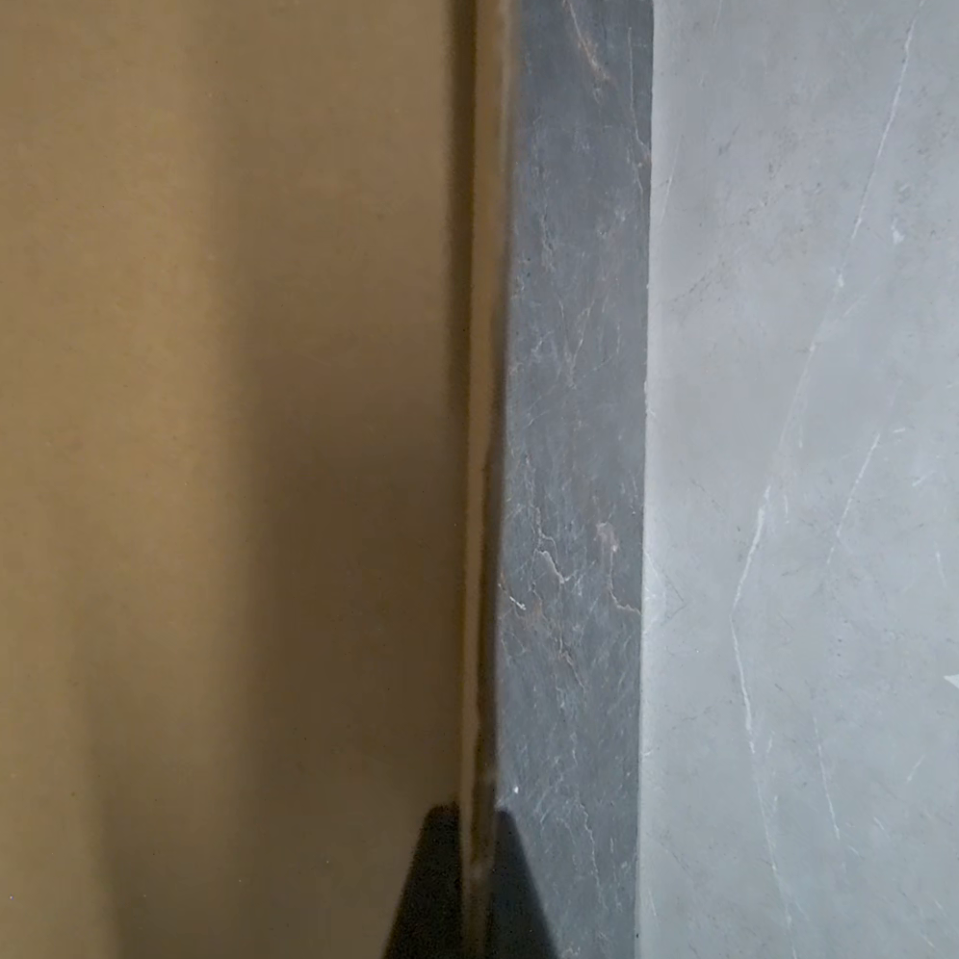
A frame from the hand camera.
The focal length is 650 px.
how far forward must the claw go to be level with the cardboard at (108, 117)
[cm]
4.6

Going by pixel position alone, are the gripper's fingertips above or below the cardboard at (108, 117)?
below

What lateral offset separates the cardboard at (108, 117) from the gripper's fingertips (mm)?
left 57

